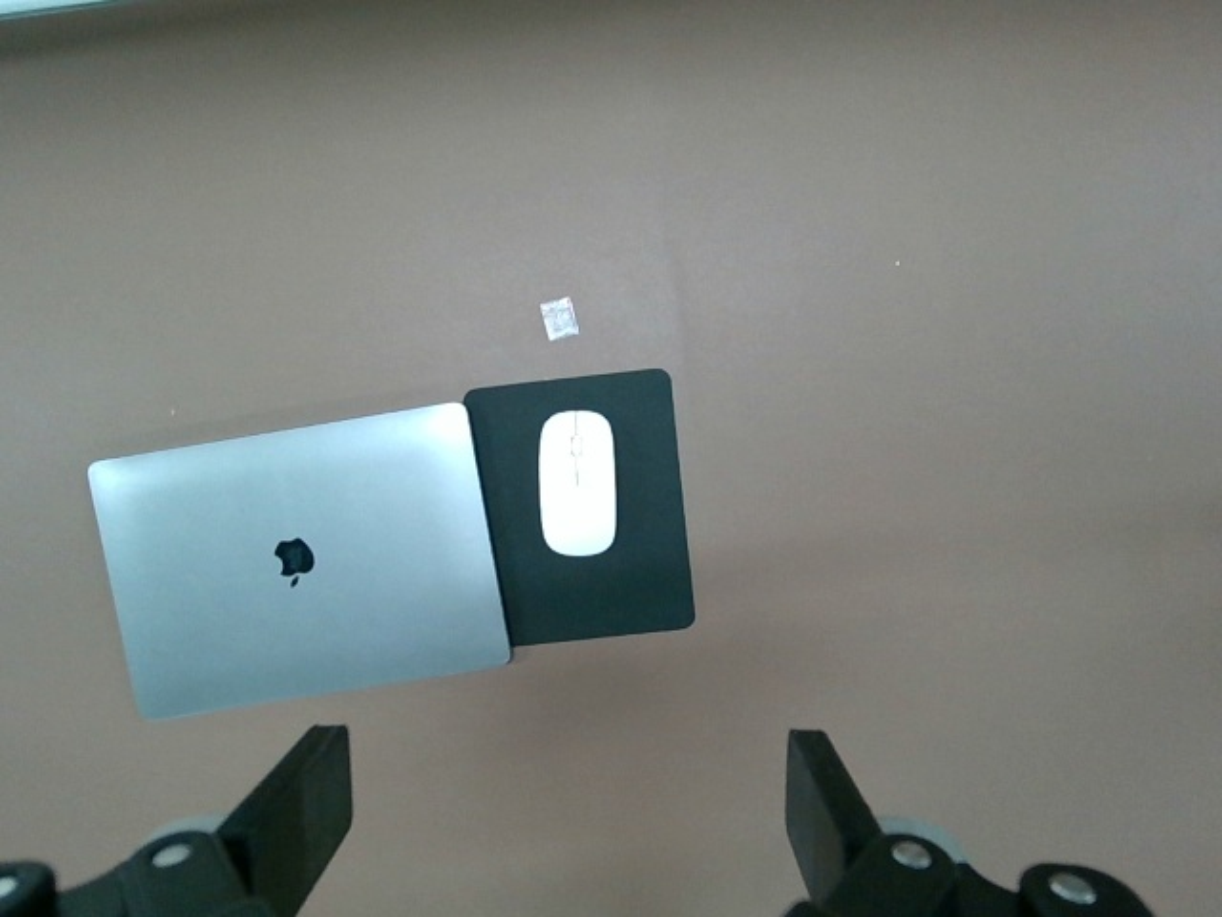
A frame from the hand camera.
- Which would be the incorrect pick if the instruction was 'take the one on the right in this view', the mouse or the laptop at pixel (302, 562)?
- the laptop
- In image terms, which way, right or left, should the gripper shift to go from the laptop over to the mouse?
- right
